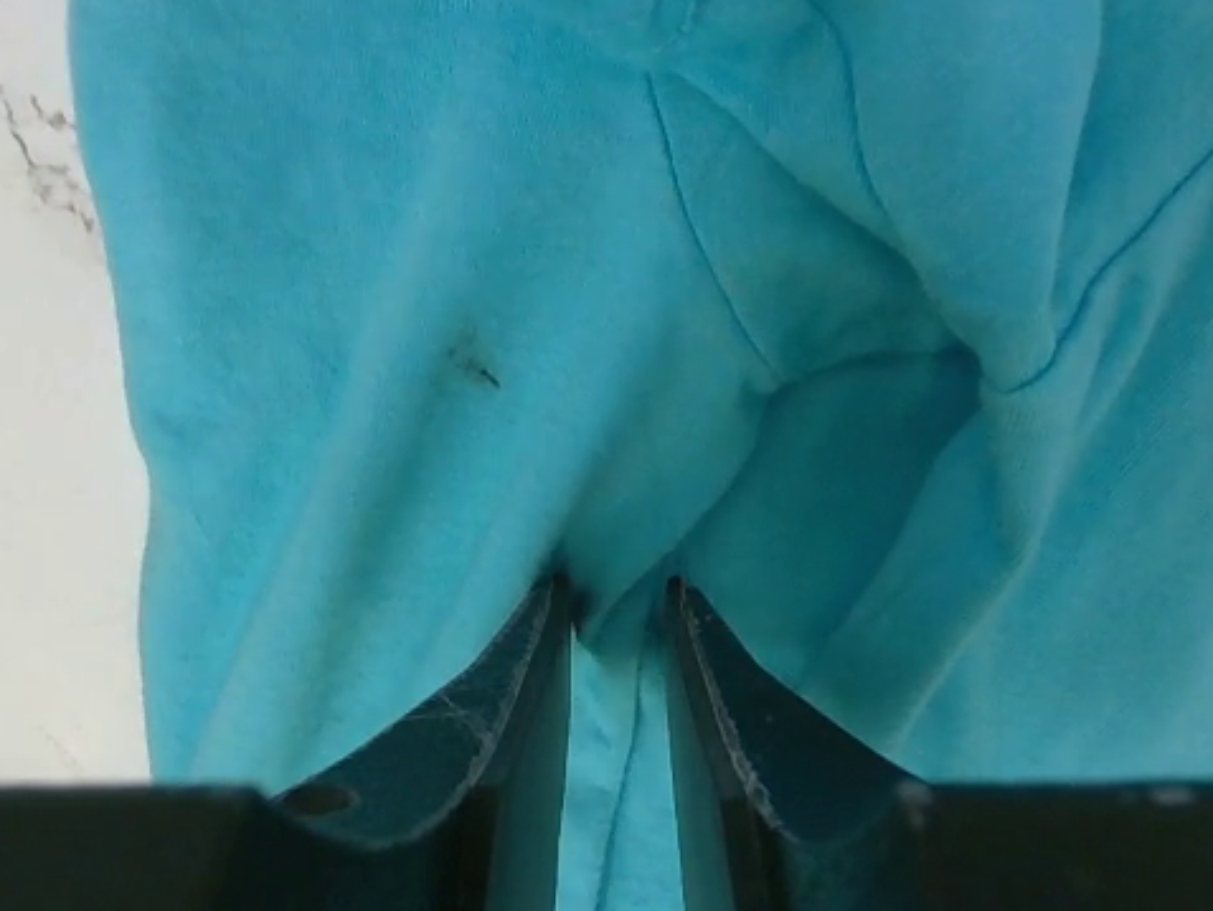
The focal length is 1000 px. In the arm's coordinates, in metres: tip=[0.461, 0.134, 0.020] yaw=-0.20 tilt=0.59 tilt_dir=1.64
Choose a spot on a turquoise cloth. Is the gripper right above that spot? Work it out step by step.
Turquoise cloth: pixel (917, 255)
Spot straight below the gripper: (615, 607)
Offset right in the picture ≈ 0.037 m
Offset up in the picture ≈ 0.054 m
Picture right, in the arm's axes = (cos(yaw), sin(yaw)) = (cos(-0.20), sin(-0.20)) = (0.980, -0.199)
Picture up, in the arm's axes = (-sin(yaw), cos(yaw)) = (0.199, 0.980)
Move = offset right · picture right + offset up · picture up = 0.037 · (0.980, -0.199) + 0.054 · (0.199, 0.980) = (0.047, 0.046) m
Goal = tip + move = (0.461, 0.134) + (0.047, 0.046) = (0.508, 0.180) m
Distance to move = √(0.047² + 0.046²) = 0.066 m
Lined up (within 0.02 m)? 0.066 ≥ 0.02, so no
